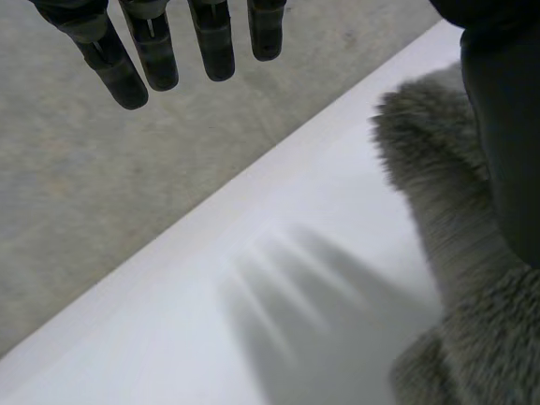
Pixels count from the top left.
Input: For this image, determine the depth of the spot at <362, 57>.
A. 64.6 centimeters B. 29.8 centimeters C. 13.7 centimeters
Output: A
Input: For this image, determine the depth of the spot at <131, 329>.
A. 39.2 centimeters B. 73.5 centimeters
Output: A
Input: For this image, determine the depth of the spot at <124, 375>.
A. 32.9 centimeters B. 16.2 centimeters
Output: A
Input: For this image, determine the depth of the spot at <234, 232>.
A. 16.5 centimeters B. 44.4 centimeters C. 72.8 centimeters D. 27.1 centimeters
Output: B
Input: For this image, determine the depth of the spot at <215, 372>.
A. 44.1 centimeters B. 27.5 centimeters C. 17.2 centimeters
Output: B
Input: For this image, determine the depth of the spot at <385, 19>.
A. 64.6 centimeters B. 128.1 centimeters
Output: A
